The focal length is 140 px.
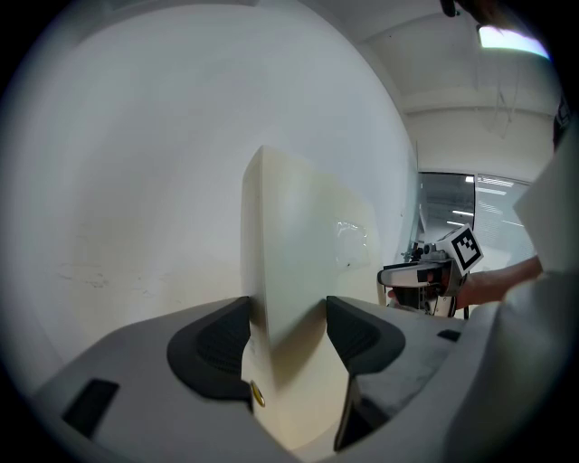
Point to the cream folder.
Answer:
[298, 243]

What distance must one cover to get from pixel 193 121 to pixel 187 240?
10.97 inches

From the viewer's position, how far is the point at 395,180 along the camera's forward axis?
979 millimetres

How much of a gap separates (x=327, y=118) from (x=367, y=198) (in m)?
0.47

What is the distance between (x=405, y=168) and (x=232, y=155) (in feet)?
5.75

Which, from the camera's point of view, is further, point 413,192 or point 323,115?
point 413,192

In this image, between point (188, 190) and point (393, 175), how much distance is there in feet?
4.38

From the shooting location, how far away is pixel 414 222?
172.5cm

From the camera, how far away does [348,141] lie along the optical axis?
52.4 centimetres

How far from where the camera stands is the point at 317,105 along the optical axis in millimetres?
397

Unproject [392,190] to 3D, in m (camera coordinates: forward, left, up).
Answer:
(0.939, -0.827, 0.335)

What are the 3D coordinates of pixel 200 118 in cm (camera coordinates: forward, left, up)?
(22.9, 21.0, 26.2)

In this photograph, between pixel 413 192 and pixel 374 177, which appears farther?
pixel 413 192

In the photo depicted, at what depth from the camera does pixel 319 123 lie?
1.371 feet

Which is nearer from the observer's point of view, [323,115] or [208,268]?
[208,268]

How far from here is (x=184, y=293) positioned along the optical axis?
0.933 ft

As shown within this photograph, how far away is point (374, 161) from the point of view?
2.249 feet

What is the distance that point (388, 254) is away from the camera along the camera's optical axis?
45.53 inches
